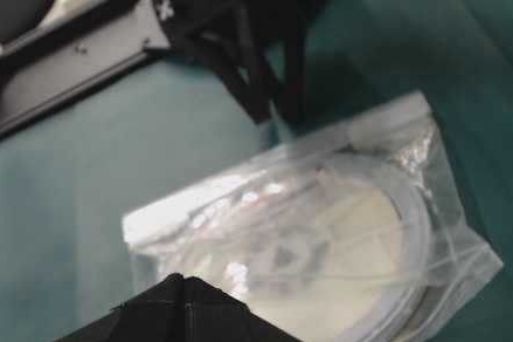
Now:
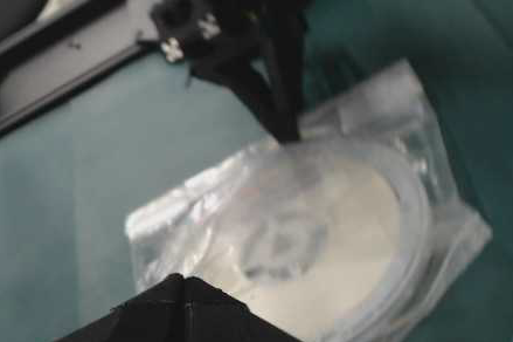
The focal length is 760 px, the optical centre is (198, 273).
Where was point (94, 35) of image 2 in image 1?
[100, 41]
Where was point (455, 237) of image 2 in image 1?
[460, 260]
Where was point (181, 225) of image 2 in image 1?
[181, 235]
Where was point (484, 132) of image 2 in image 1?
[487, 155]
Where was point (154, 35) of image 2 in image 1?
[162, 42]
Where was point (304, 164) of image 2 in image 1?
[306, 179]
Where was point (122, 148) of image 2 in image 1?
[125, 154]
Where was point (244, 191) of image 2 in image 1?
[247, 203]
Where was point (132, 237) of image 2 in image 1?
[131, 244]
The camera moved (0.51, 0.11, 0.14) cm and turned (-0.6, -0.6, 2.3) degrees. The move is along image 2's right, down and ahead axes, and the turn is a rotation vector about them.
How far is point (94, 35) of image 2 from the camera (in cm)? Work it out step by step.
Match in image 1: (100, 41)
Lens distortion: small
With the camera's turn undone = (100, 41) rotated by (0.6, 0.6, -2.3) degrees = (98, 37)
Disparity in x = 98 - 94 = 4 px, too small to triangulate
Depth by eye ~ 80.7 cm
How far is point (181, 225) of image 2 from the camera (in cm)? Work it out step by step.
Match in image 1: (181, 235)
Lens distortion: small
With the camera's turn undone = (181, 235) rotated by (0.6, 0.6, -2.3) degrees = (187, 228)
Disparity in x = 187 - 181 = 6 px, too small to triangulate
Depth by eye ~ 53.1 cm
